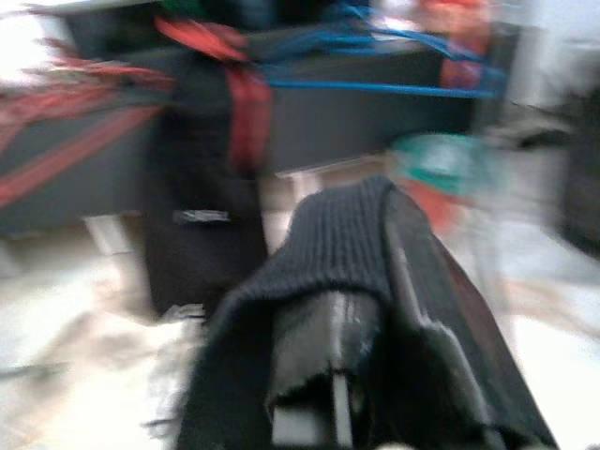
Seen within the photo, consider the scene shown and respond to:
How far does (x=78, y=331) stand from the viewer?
39.81 inches

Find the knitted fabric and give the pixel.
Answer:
(346, 253)

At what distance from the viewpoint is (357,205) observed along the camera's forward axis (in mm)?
75

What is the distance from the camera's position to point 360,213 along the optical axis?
0.238 feet

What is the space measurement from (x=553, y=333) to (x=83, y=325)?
120.0 centimetres

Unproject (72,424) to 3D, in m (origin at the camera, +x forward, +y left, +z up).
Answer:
(0.832, 0.501, -0.449)

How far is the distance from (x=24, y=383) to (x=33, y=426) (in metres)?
0.12

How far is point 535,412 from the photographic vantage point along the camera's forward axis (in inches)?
2.66

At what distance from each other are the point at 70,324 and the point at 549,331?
4.046 ft

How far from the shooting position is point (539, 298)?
98.9 centimetres

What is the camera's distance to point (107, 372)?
0.91 m

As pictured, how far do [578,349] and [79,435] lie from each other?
3.729 feet

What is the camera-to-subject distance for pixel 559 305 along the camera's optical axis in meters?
0.97

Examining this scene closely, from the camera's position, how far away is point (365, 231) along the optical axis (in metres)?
0.07

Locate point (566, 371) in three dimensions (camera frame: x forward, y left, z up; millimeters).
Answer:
(849, -594, -341)
